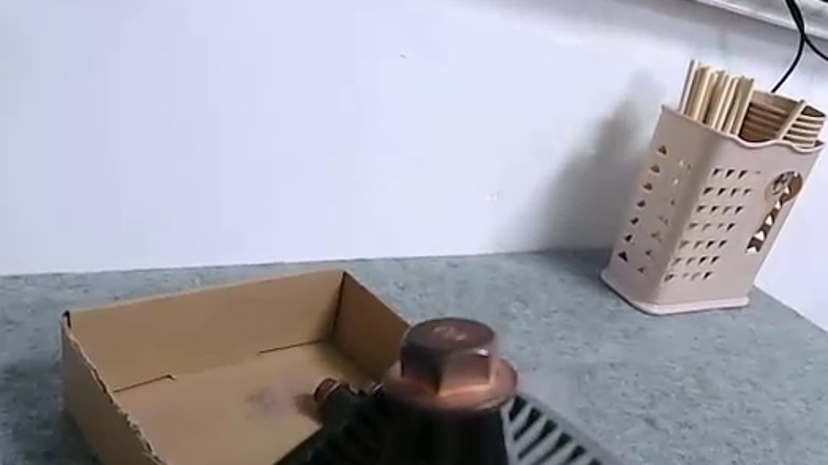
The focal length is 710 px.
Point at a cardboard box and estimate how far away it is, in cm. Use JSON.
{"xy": [188, 385], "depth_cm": 36.6}
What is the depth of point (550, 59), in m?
0.545
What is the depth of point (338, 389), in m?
0.368
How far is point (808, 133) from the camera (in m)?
0.574
